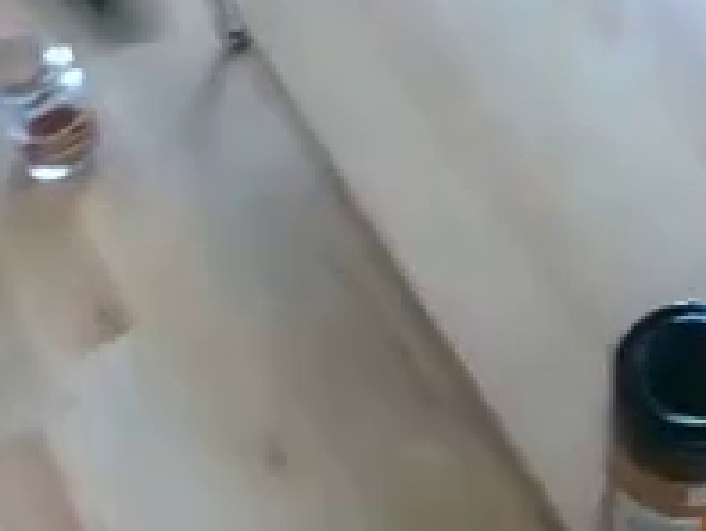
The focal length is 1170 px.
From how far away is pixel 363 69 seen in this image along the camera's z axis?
1.705ft

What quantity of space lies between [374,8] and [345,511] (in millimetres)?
229

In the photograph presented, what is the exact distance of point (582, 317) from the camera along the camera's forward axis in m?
0.43

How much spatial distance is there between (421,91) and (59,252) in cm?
18.2

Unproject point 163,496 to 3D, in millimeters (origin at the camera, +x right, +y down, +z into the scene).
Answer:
(-76, 94, 466)

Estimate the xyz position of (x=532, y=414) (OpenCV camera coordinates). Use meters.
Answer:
(0.065, 0.054, 0.414)

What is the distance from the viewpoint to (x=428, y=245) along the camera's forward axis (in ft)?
1.51

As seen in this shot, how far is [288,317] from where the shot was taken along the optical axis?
505 mm

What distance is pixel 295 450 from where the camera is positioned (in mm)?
468

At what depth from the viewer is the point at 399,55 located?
0.52 metres

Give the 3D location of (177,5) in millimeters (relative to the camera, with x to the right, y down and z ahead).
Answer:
(-89, -132, 627)

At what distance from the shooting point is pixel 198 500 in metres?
0.46

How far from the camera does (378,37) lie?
529 millimetres

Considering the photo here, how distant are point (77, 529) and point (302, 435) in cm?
9.8

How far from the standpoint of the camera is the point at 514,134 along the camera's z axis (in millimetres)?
486

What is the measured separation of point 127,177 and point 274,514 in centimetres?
19.3
